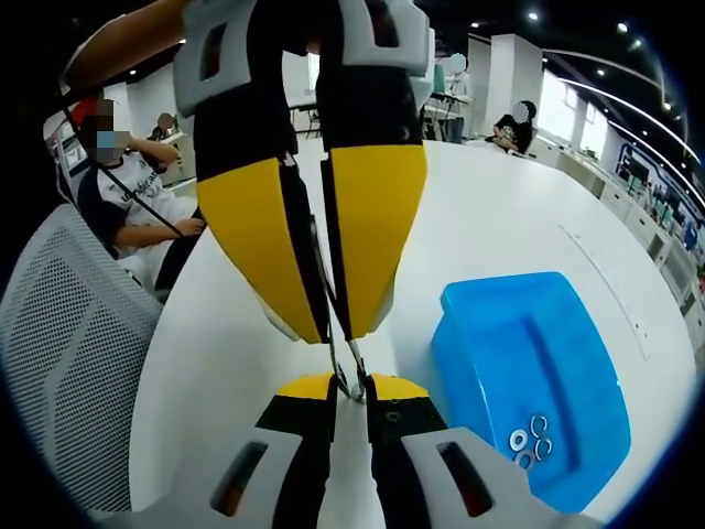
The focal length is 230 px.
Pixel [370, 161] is 5 in above the table.
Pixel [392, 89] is 6 in above the table.
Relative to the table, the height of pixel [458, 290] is 2 in.
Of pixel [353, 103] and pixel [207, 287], pixel [353, 103] is higher.
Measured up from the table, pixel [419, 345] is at 0 in.
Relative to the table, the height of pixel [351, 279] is 4 in.
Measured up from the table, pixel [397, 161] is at 5 in.
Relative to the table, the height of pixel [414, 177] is 5 in.
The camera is 6 in above the table.
